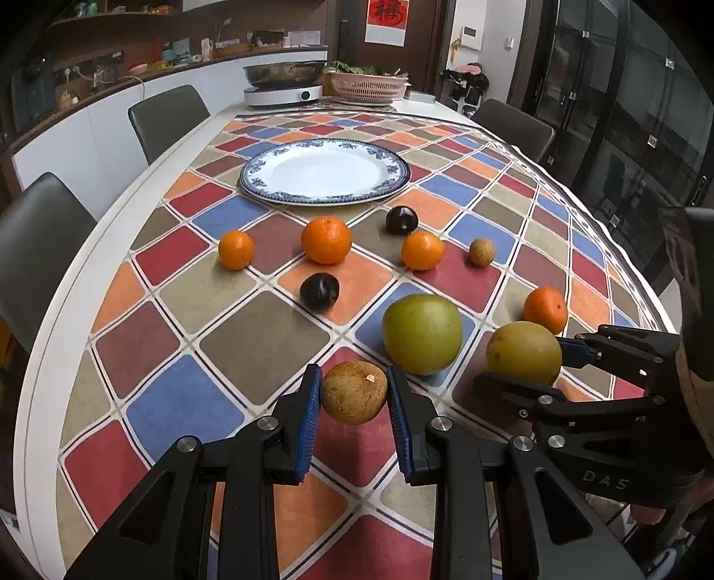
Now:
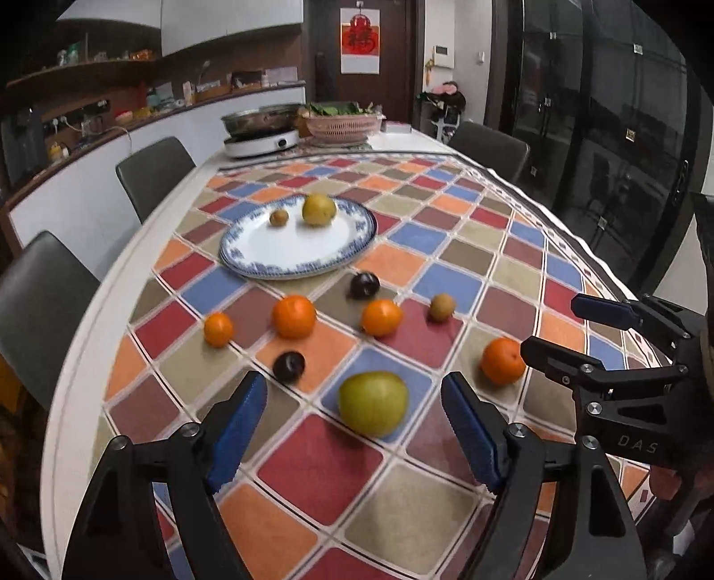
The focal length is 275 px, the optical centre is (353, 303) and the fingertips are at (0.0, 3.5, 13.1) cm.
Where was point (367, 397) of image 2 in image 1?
[425, 323]
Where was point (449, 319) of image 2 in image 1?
[488, 266]
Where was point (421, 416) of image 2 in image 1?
[466, 359]
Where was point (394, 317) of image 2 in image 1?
[437, 251]
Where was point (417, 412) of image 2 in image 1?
[463, 354]
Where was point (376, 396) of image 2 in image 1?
[435, 322]
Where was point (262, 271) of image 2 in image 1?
[288, 199]
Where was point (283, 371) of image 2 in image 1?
[313, 295]
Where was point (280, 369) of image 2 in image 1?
[309, 292]
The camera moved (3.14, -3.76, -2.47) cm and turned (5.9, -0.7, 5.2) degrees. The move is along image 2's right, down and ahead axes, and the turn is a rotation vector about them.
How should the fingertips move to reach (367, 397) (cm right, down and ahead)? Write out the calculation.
In image 1: (425, 323)
Lens distortion: small
Without the rotation = (425, 323) rotated by (-5.9, 0.7, -5.2) degrees = (432, 345)
Disparity in x = 432 - 367 = 65 px
Pixels from centre = 432 - 353 = 79 px
Depth = (focal length · move right - pixels from centre · move ahead) / disparity = (275 · 3.14 - 79 · (-2.47)) / 65 = (863.5 - (-195.13)) / 65 = 1058.63 / 65 = 16.3 cm
Right of the camera ≈ 0.9 cm
Down from the camera ≈ 5.9 cm
From the fingertips = (right, down, depth) - fingertips = (0.9, 5.9, 16.3) - (0.0, 3.5, 13.1) = (0.9, 2.4, 3.2) cm
Would the fingertips close on that exact spot? no
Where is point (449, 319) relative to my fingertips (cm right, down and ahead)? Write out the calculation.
In image 1: (488, 266)
Lens distortion: too large to triangulate
Depth ≈ 26.2 cm
Right of the camera ≈ 9.5 cm
Down from the camera ≈ 1.6 cm
From the fingertips = (right, down, depth) - fingertips = (9.5, 1.6, 26.2) - (0.0, 3.5, 13.1) = (9.5, -1.9, 13.1) cm
Would the fingertips close on that exact spot? no
